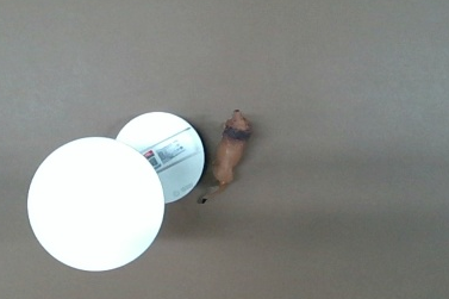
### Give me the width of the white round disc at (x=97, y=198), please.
11.6cm or so.

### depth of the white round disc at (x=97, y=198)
Maybe 40.0cm.

